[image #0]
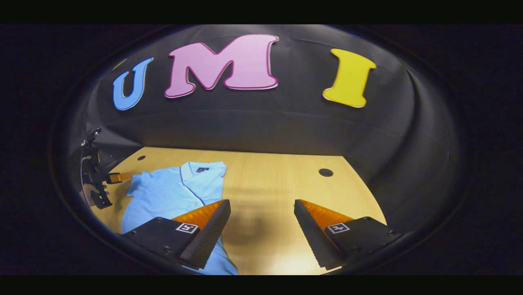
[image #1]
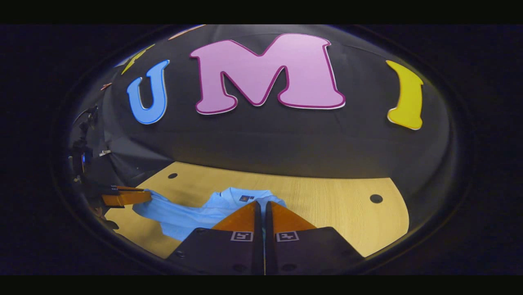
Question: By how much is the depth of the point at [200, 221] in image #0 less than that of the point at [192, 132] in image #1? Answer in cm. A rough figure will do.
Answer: 29 cm

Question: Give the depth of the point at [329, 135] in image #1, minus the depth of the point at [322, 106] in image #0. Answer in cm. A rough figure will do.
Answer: -5 cm

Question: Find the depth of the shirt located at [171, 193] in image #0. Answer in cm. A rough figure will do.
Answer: 29 cm

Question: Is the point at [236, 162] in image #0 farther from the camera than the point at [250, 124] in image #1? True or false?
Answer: true

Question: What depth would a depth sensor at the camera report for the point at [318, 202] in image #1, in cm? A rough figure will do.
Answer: 34 cm

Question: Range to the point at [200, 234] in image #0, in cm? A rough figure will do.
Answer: 6 cm

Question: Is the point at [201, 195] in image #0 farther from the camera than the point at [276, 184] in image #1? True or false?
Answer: false

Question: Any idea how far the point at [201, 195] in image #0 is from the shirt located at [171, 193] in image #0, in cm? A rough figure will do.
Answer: 11 cm

